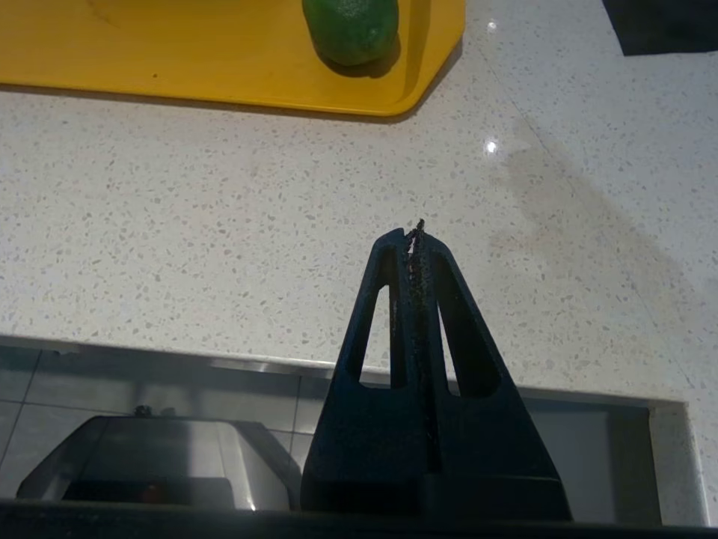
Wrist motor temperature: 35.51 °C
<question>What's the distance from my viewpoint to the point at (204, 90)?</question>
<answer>33.6cm</answer>
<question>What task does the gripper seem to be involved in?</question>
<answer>Handling items on a countertop</answer>
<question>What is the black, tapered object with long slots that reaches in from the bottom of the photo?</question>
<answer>It is the robot's gripper.</answer>
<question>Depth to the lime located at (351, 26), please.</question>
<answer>29.8cm</answer>
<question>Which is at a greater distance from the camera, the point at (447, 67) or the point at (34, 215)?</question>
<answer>the point at (447, 67)</answer>
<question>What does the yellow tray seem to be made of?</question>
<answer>Plastic</answer>
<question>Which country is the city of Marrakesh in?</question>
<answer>Marrakesh is in Morocco.</answer>
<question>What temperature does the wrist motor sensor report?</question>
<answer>The wrist motor sensor reports 35.51 °C.</answer>
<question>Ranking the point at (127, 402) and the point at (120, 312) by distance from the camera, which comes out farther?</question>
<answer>the point at (127, 402)</answer>
